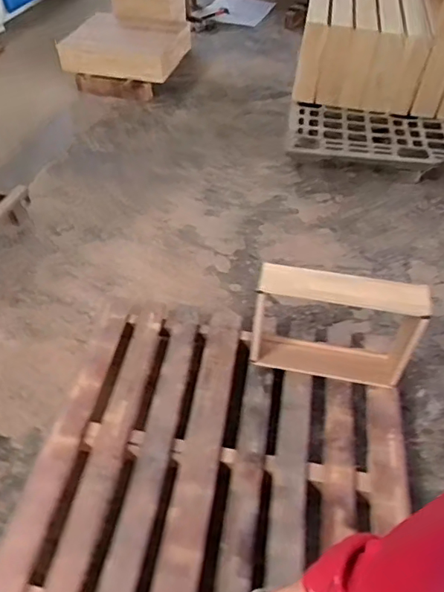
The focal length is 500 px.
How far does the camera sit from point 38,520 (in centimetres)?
126.2

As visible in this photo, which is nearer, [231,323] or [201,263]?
[231,323]

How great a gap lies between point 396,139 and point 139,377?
1.74 meters

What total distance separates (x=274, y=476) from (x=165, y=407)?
14.19 inches

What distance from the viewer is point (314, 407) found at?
4.943ft

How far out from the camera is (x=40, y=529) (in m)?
1.25

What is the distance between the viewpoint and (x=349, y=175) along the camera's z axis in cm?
246.5

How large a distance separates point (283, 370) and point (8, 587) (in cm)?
90.4

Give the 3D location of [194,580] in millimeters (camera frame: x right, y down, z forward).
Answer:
(-64, 651, 1150)

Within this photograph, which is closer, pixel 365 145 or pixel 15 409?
pixel 15 409

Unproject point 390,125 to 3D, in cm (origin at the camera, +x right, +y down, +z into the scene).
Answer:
(82.1, -83.3, 244.4)

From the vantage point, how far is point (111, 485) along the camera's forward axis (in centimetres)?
134.4

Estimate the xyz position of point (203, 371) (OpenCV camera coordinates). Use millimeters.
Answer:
(-59, 236, 1563)

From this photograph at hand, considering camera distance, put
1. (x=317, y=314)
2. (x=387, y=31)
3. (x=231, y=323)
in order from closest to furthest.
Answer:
(x=231, y=323), (x=317, y=314), (x=387, y=31)

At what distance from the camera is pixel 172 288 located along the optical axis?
191.9 centimetres

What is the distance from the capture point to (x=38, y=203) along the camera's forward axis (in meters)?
2.14

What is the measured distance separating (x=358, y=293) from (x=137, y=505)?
2.582ft

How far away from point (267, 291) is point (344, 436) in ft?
1.57

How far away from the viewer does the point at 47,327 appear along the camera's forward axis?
178.2 cm

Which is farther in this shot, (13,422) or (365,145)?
(365,145)

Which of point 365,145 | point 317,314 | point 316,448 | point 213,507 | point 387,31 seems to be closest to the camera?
point 213,507

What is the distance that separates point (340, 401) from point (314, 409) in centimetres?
8.2

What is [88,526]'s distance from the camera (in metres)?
1.27
